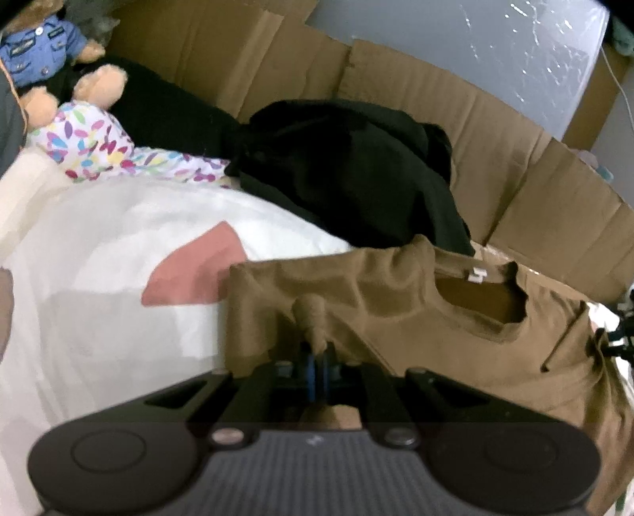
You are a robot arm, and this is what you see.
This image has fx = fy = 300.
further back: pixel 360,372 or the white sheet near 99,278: the white sheet near 99,278
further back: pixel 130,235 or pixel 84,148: pixel 84,148
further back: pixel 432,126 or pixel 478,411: pixel 432,126
